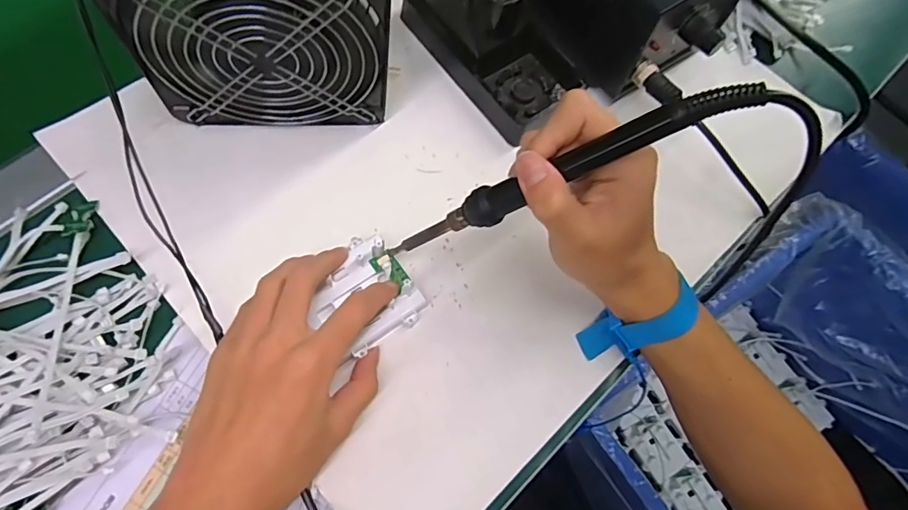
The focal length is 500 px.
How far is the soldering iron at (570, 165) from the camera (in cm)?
25.9
